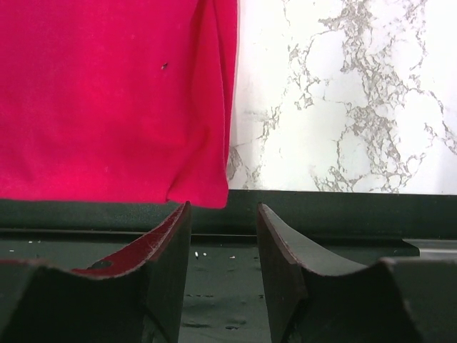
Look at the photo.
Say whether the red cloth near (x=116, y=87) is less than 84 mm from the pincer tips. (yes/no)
no

